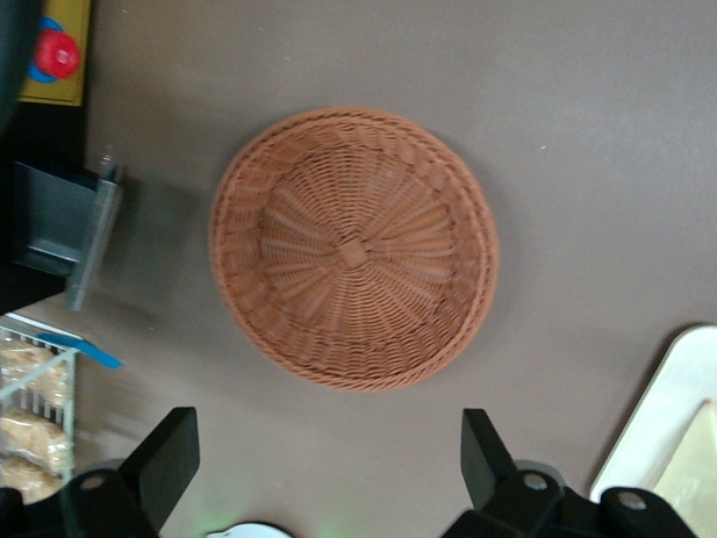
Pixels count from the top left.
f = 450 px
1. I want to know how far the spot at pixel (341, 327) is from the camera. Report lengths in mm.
About 515 millimetres
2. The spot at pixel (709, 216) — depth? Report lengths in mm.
About 414 millimetres
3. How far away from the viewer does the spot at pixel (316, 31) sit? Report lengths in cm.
About 43.9 centimetres
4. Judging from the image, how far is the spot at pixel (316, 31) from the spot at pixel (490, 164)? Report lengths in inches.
About 8.4 inches
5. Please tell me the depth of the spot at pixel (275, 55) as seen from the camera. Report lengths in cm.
About 45.4 centimetres
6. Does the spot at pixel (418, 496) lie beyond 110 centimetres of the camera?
No
